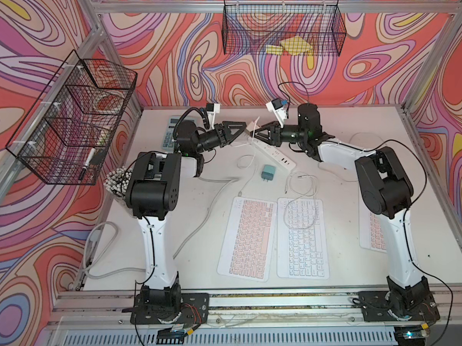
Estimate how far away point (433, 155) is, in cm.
110.2
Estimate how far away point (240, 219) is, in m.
0.91
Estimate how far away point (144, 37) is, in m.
1.01
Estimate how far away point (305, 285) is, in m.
0.81
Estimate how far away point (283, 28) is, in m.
1.00
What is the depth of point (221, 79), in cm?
116.7
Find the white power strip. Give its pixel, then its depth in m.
(266, 154), 1.056 m
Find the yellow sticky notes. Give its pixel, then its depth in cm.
(294, 45), 93.3 cm
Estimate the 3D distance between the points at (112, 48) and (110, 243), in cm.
66.4
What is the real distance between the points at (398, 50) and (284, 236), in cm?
79.8
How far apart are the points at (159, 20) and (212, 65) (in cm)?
24.5
